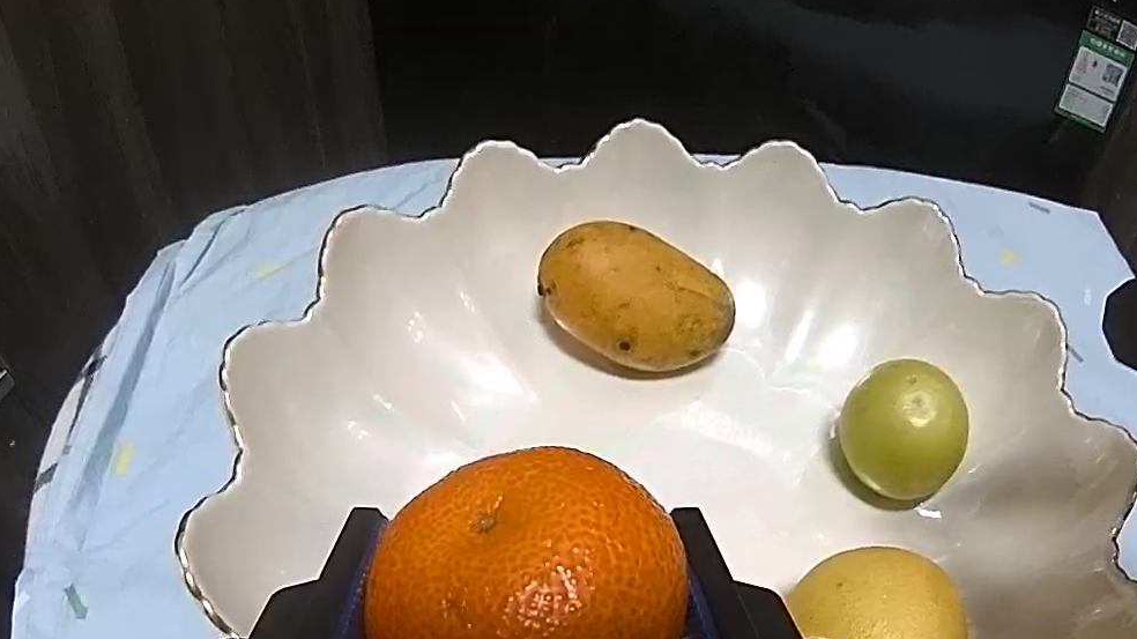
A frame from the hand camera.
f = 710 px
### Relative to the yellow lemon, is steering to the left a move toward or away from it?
Away from.

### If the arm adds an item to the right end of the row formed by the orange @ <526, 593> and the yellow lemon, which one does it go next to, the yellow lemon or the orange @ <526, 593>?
The yellow lemon.

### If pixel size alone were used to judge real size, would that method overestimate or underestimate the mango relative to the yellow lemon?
Underestimate.

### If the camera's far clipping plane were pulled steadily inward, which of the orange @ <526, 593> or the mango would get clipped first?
The mango.

